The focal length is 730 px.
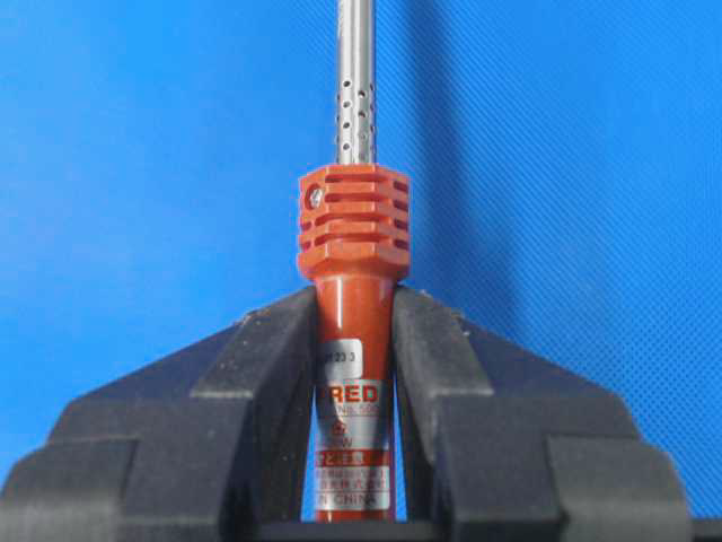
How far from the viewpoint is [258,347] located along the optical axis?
0.104m

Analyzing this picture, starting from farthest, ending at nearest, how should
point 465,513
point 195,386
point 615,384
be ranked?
point 615,384
point 195,386
point 465,513

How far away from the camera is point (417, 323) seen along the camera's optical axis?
4.71 inches

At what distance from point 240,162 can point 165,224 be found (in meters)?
0.025

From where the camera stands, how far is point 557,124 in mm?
167

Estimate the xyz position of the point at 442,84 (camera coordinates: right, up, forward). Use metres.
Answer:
(0.021, 0.047, 0.175)

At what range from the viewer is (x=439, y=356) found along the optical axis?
10.0 cm

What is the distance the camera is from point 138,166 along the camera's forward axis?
0.627ft

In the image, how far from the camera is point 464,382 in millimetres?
88

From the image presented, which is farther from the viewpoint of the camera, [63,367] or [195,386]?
[63,367]

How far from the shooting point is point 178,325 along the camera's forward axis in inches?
7.05

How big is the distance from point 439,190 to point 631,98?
0.047m

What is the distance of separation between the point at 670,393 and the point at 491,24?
0.307 ft

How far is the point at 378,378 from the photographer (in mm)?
145

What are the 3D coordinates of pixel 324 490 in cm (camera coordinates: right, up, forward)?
(-0.6, -4.0, 14.2)

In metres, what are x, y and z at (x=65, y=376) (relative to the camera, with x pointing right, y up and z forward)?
(-0.072, -0.024, 0.183)

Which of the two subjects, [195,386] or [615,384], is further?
[615,384]

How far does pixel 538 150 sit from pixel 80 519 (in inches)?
5.17

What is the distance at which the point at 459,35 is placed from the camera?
17.6 centimetres

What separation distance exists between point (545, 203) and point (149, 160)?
10.1 centimetres

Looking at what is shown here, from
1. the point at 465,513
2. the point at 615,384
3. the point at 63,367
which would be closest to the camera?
the point at 465,513

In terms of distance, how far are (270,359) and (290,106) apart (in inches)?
3.97

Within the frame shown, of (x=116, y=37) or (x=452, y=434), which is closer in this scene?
(x=452, y=434)
